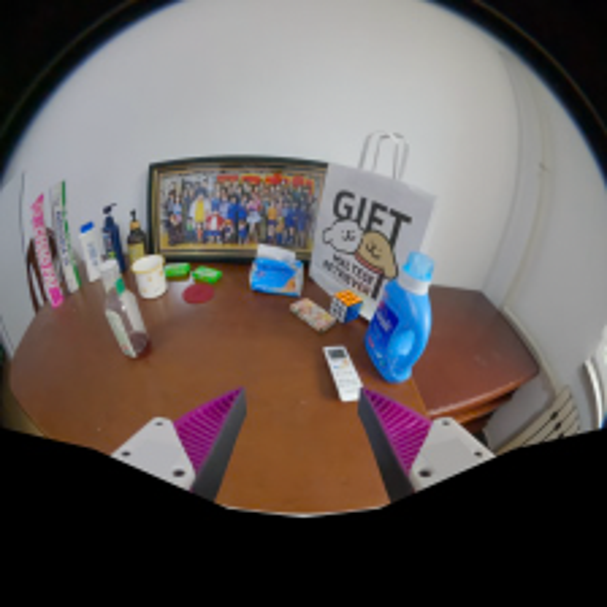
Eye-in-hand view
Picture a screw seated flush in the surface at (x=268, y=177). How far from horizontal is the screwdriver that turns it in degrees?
12
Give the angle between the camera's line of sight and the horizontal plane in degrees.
36
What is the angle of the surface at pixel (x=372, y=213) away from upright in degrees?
1
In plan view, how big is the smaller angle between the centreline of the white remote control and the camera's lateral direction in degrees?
80
